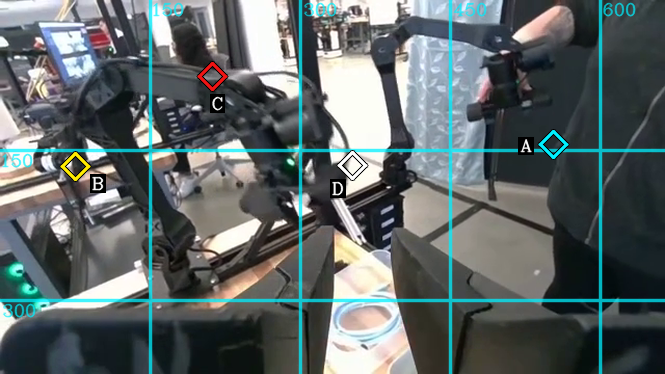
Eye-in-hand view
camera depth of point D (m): 3.19
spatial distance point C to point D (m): 2.73
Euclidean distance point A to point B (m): 2.71
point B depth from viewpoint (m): 1.46
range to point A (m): 2.22
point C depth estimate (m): 0.48
